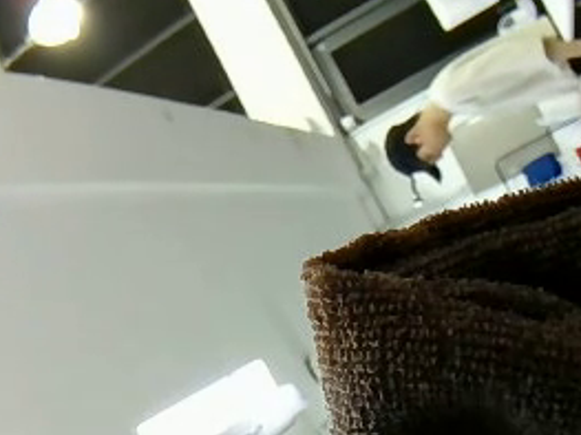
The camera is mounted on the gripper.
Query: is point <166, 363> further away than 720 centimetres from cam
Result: nope
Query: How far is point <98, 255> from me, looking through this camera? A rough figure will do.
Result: Maybe 291 centimetres.
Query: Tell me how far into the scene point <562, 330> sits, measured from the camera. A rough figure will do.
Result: Its depth is about 11 centimetres.
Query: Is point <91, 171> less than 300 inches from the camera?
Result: yep
